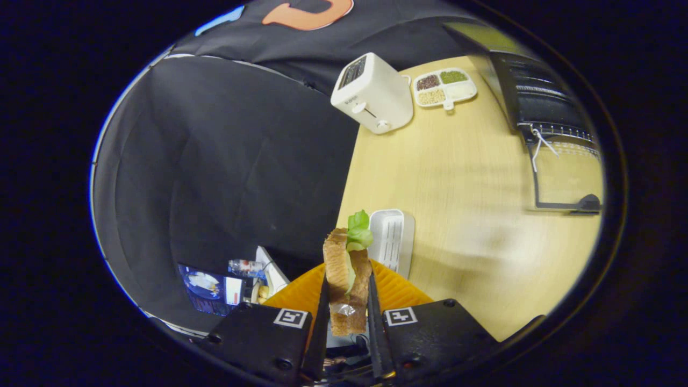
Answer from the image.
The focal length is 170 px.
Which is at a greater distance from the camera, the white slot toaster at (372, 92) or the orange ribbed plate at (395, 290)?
white slot toaster
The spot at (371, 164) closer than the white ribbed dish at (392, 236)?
No
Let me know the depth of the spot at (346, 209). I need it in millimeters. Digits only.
471
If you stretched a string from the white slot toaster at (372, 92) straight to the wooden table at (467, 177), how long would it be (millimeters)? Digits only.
255
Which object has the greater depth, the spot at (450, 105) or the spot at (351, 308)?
spot at (450, 105)
